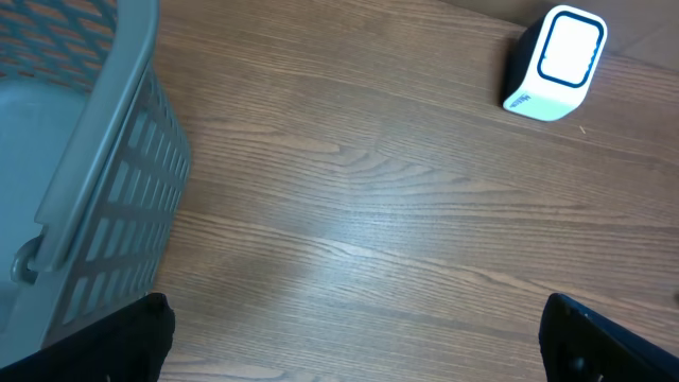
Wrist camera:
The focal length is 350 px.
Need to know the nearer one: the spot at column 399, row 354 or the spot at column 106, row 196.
the spot at column 106, row 196
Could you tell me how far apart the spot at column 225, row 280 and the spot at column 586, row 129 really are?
55.6 cm
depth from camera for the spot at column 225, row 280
41.3 cm
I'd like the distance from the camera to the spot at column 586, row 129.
51.5 cm
